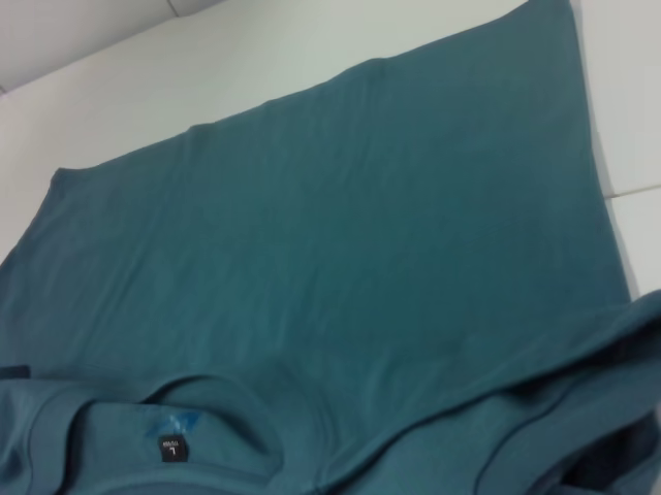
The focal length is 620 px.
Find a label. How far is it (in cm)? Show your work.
Location: (174, 449)
Opposite edges: (173, 434), (173, 461)
Span in pixels = 461 - 434 = 27 px
Actual span ≈ 1.4 cm
Depth = focal length × actual span / span in pixels = 620 × 1.4 / 27 = 32.1 cm
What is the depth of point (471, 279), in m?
0.346
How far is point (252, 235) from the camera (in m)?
0.469
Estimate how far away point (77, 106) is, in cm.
89.9
